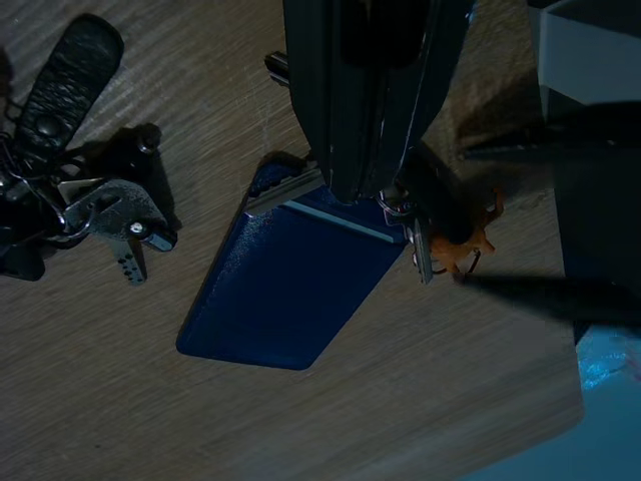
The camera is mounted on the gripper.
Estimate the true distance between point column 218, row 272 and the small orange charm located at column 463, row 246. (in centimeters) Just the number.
10.0
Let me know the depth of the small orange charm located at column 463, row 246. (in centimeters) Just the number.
16.7
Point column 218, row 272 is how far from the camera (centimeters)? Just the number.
16.0
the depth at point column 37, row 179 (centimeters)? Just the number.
11.9
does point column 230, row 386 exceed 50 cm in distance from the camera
no
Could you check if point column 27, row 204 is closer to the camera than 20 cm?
yes
